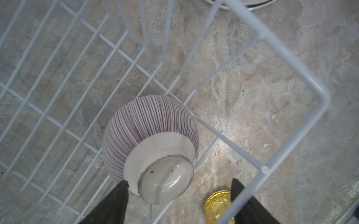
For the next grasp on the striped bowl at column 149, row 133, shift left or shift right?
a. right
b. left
b. left
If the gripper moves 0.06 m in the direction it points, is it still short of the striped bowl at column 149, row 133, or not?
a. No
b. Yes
a. No
